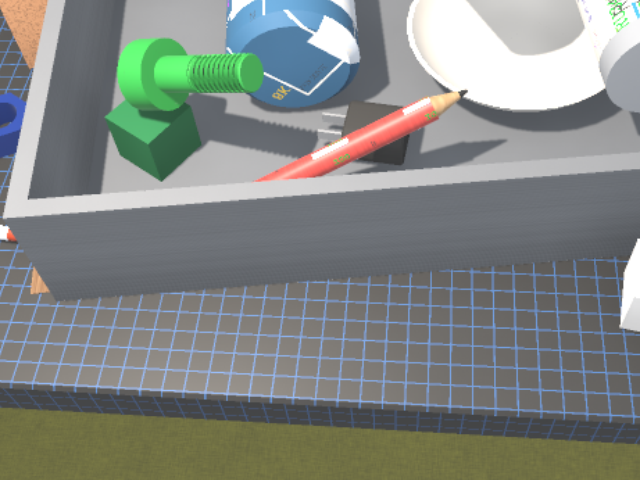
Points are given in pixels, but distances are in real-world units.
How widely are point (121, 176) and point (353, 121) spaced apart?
0.443 feet

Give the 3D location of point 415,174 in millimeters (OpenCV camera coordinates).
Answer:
(43, -30, 386)

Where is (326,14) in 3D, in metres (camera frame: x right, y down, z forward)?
(0.004, -0.120, 0.453)

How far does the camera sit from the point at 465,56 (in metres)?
0.519

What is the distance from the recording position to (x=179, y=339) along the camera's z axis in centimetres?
43.4

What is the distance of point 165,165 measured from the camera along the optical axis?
48.1 centimetres

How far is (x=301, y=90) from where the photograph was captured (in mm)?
490

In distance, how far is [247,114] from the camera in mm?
509

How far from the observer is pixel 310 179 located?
38.9cm

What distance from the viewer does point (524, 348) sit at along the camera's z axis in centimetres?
41.7

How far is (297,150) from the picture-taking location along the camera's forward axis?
1.612 feet

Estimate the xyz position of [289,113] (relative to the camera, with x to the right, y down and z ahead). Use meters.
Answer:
(-0.018, -0.075, 0.508)

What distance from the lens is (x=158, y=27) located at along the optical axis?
55.6 cm
